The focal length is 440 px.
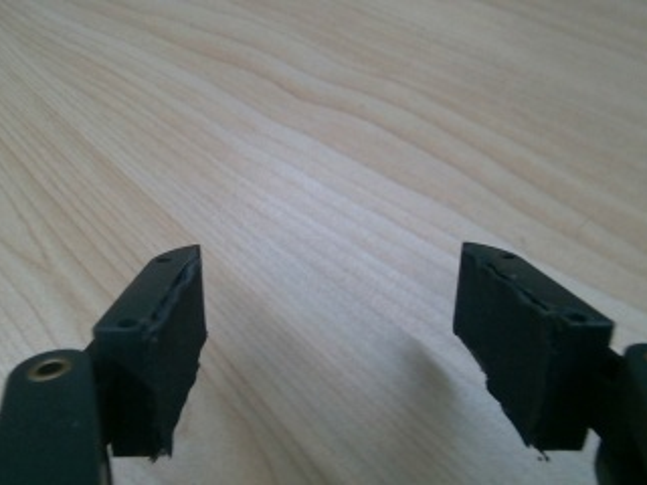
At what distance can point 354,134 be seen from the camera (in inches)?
6.36

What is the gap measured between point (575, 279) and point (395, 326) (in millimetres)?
55

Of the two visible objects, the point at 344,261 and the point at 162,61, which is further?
the point at 162,61

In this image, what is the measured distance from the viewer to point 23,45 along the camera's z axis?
0.19 metres

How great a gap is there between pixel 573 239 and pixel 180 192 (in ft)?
0.41

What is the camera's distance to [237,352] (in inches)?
4.60

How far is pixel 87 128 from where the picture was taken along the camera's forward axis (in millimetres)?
161

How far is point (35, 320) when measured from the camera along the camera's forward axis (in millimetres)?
119

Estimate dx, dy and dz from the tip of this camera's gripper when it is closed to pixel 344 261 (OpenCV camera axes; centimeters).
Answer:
(0.5, -0.1, 2.0)

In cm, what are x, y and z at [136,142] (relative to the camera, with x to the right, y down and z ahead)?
(-6.9, -3.7, 15.7)

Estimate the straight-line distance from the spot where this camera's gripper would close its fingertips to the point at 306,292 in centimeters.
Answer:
1.8

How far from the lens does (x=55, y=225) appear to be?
5.39 inches

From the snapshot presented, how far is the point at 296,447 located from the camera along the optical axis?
105 millimetres

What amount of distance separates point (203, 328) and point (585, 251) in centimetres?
11.4

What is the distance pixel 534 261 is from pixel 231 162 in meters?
0.10

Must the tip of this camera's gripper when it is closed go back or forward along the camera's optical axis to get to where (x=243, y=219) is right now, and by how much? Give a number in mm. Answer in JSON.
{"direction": "forward", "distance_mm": 27}

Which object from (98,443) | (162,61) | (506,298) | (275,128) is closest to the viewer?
(98,443)

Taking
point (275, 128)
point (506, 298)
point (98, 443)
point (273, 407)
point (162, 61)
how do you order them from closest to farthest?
point (98, 443), point (506, 298), point (273, 407), point (275, 128), point (162, 61)

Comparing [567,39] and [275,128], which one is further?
[567,39]

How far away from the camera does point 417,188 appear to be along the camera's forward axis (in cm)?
14.9

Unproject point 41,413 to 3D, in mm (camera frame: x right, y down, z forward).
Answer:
(-35, 21, 52)

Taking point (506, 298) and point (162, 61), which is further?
point (162, 61)

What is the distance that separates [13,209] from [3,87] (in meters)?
0.07

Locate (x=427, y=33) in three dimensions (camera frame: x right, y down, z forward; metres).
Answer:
(0.046, -0.092, 0.196)

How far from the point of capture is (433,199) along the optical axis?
0.480 feet

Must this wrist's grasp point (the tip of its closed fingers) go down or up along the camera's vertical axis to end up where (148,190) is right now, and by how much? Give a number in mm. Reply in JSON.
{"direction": "up", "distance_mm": 24}

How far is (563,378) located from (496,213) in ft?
0.27
